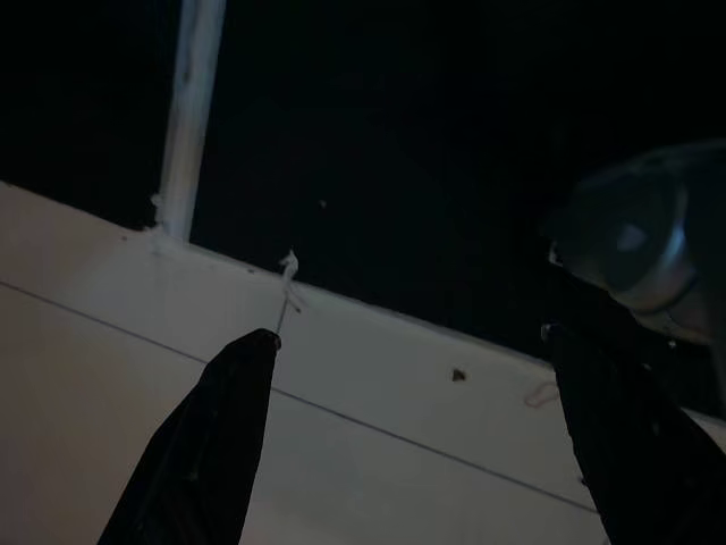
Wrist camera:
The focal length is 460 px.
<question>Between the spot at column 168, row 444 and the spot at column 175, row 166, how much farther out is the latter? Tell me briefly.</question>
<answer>About 38.7 cm further away.</answer>
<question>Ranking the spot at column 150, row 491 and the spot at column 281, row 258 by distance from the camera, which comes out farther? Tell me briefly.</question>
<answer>Farther: the spot at column 281, row 258</answer>
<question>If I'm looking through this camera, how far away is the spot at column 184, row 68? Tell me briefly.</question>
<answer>It's 43.1 cm away.</answer>
